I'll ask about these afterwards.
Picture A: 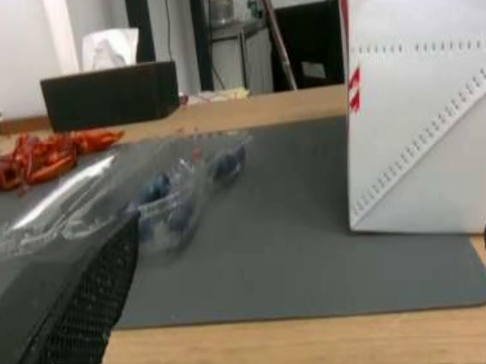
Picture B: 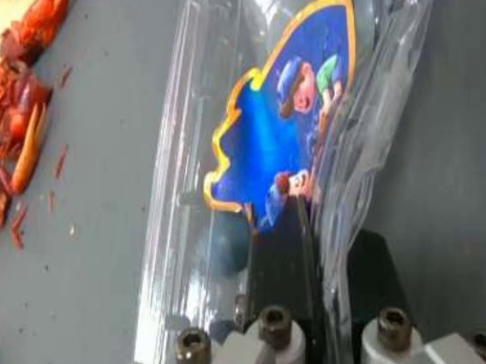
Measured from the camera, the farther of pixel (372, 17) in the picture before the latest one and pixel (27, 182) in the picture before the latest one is pixel (27, 182) in the picture before the latest one.
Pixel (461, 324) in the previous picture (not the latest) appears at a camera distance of 202 mm.
